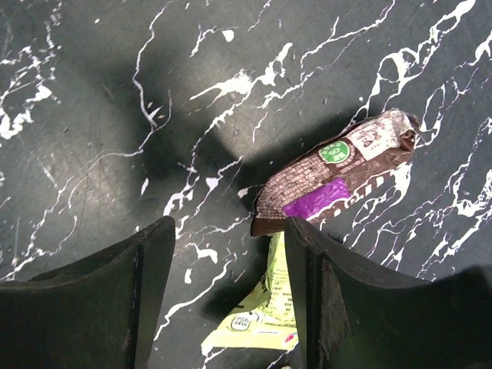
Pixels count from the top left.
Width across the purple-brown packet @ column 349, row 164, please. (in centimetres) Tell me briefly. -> It measures about 3.9 cm.
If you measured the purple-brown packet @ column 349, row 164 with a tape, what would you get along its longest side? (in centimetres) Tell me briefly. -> Roughly 11.8 cm at its longest.
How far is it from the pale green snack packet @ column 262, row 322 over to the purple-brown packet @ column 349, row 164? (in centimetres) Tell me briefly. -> Best guess: 12.6 cm.
